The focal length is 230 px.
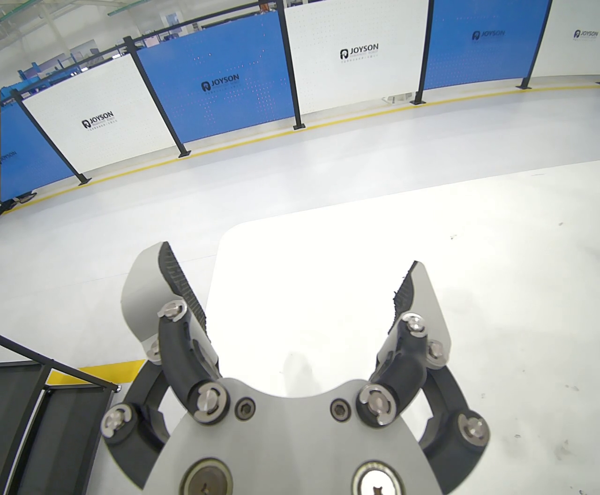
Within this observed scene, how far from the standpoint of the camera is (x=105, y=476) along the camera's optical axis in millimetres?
728

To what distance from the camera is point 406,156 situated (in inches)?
70.19

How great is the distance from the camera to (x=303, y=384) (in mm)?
240

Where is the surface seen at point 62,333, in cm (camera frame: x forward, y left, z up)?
(114.3, 125.7, -44.4)

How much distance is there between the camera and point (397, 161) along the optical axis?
68.80 inches

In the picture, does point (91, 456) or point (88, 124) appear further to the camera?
point (88, 124)

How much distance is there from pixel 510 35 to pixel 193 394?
12.657 ft

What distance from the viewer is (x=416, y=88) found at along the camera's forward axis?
7.978ft

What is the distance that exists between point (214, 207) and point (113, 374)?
1.180 meters

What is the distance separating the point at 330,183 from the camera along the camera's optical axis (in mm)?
1679

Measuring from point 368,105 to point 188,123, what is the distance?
2030 millimetres

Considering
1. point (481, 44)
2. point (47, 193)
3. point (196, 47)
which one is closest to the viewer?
point (196, 47)

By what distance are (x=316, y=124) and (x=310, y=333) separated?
272.8 centimetres

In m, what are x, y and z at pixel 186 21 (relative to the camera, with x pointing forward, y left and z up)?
(1.834, 0.931, 2.052)

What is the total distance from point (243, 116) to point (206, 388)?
2.780m

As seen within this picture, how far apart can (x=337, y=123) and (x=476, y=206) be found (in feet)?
8.114

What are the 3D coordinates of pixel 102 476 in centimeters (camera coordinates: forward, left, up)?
(72.6, 70.1, -82.9)

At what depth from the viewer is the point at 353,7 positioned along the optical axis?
1901 millimetres

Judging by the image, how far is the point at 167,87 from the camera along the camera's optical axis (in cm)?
203.1

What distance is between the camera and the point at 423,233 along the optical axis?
13.81 inches

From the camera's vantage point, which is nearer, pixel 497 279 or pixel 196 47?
pixel 497 279

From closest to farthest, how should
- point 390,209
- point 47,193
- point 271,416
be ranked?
point 271,416 → point 390,209 → point 47,193

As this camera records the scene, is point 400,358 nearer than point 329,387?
Yes
